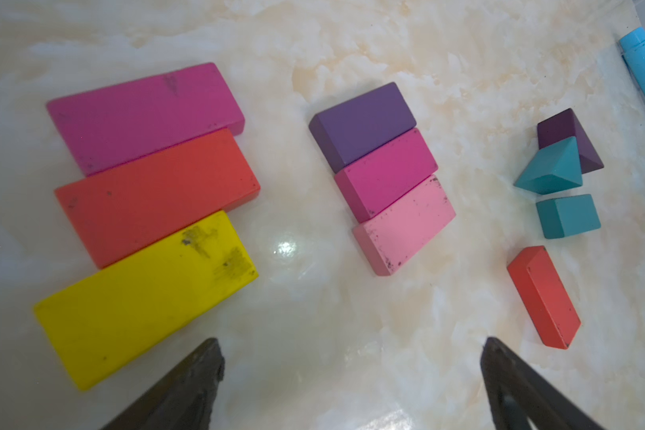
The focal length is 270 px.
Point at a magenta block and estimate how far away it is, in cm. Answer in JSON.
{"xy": [120, 123], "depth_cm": 10.0}
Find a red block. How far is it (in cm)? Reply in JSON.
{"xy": [532, 271], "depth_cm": 18.1}
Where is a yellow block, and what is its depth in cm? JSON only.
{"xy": [120, 311], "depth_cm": 8.8}
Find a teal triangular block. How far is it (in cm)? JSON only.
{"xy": [551, 174], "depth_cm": 19.2}
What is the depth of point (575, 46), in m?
0.33
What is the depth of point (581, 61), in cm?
32.7
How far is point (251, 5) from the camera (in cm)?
15.0
